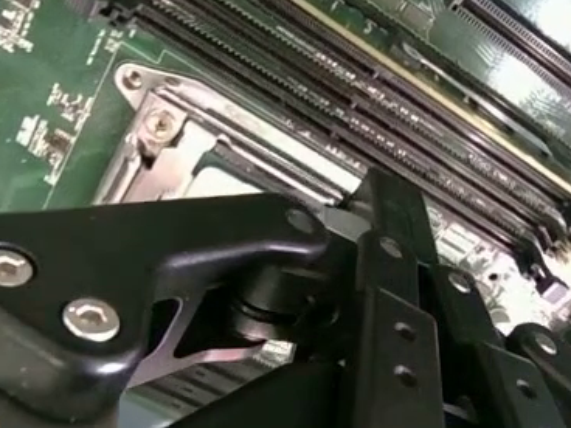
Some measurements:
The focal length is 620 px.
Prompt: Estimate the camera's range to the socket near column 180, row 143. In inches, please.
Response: around 6.9 inches

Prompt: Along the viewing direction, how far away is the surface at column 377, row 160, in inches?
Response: around 7.0 inches

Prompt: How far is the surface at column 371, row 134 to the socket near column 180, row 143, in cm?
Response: around 5.3 centimeters

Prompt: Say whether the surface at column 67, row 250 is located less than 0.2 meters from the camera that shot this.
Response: yep

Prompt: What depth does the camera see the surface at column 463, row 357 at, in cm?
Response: around 9.6 centimeters

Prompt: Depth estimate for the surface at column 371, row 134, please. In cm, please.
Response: around 17.6 centimeters

